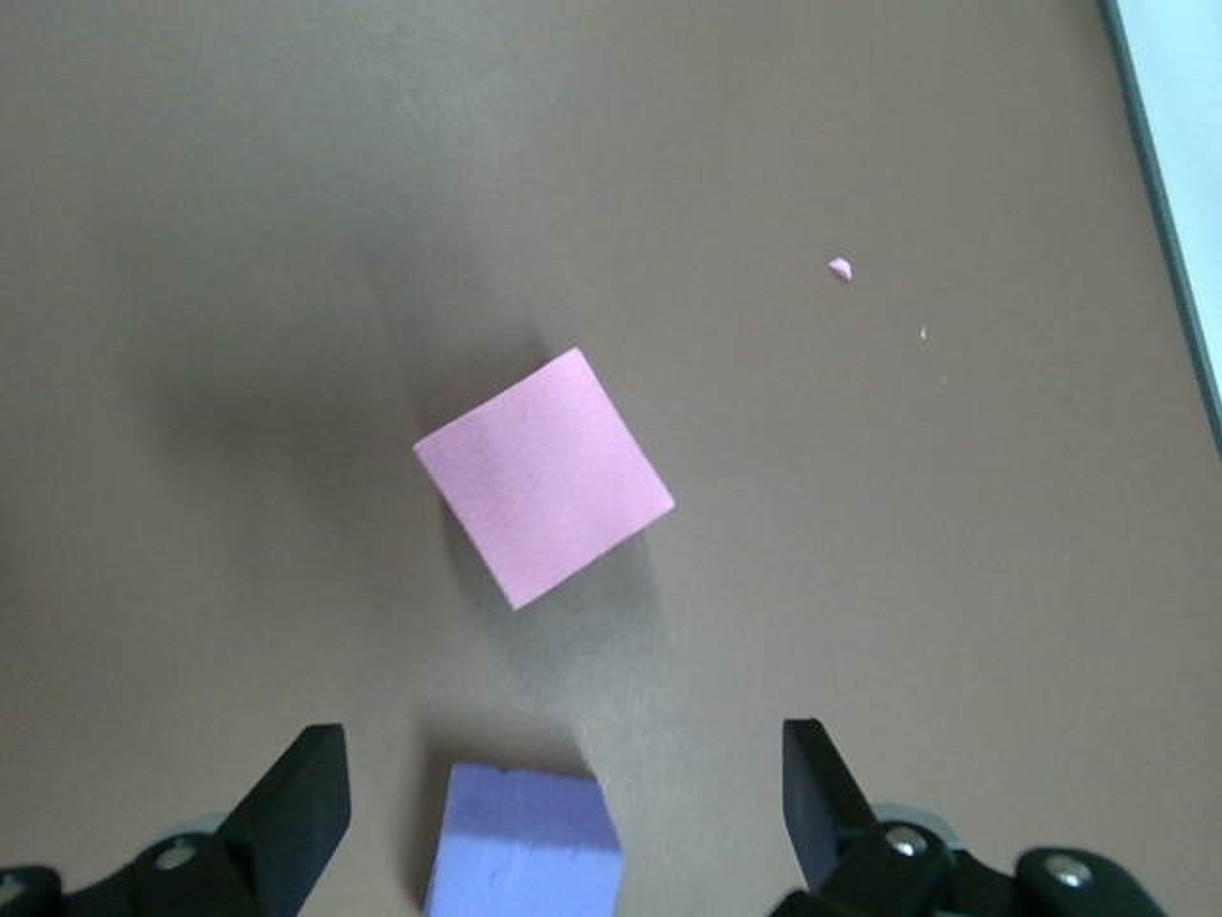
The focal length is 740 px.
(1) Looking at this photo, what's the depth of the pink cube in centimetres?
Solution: About 22.9 cm.
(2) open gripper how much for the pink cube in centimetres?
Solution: About 5.8 cm.
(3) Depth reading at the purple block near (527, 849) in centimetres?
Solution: About 23.1 cm.
